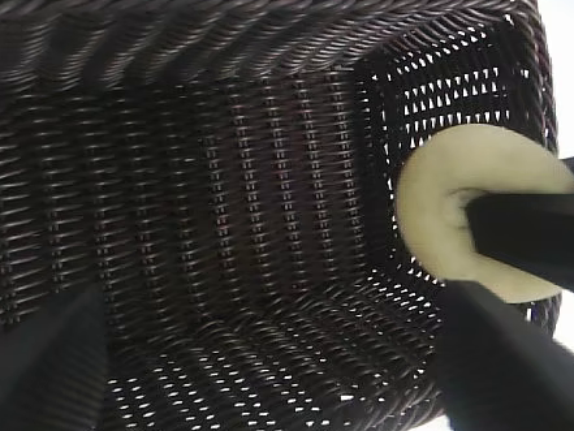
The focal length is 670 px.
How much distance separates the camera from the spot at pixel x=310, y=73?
13.9 in
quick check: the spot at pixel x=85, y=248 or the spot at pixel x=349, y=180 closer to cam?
The spot at pixel x=85, y=248
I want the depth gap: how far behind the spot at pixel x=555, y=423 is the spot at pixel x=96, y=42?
5.4 in
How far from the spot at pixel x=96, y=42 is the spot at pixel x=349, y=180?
7.4 in
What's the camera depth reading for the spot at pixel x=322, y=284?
14.6 in
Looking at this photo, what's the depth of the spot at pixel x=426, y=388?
11.5 in
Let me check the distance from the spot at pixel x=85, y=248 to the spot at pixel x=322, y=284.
5.2 in
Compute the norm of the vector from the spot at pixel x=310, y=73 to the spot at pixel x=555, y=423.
11.3 in
